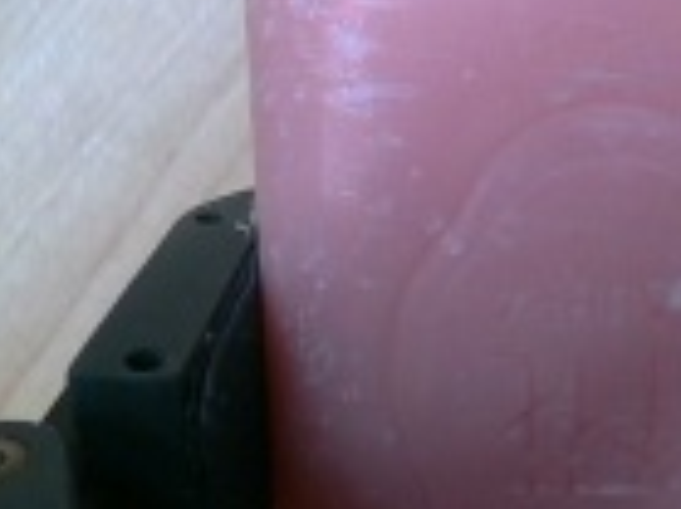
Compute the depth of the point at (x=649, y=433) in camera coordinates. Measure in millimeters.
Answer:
Roughly 77 millimeters.
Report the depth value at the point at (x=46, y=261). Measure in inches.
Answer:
Its depth is about 6.5 inches.
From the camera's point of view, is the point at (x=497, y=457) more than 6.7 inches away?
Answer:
No.
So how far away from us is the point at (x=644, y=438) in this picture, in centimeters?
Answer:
Approximately 7.7 centimeters.
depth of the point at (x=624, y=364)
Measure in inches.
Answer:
The camera is 3.0 inches from the point at (x=624, y=364).
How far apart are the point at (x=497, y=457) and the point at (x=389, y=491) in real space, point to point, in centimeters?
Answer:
Roughly 0.9 centimeters.
